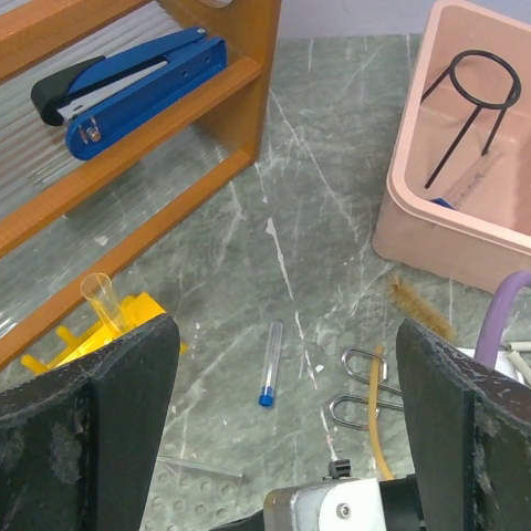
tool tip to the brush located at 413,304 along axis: 8 inches
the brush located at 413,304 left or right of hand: right
